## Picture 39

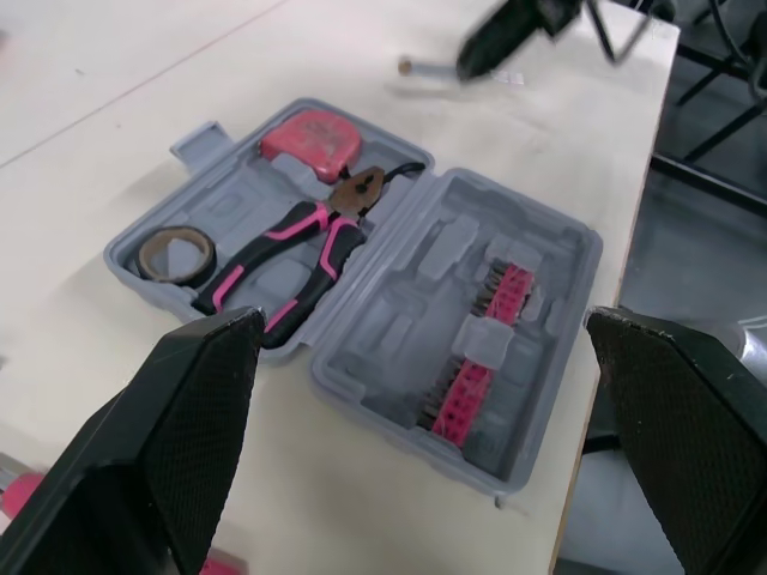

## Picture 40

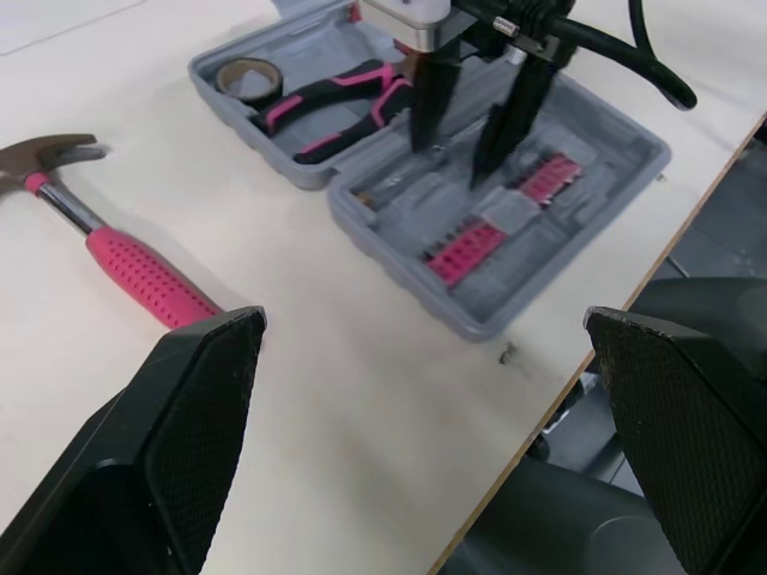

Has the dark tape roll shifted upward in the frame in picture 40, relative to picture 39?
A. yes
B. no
A.
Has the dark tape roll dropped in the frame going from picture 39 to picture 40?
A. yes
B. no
B.
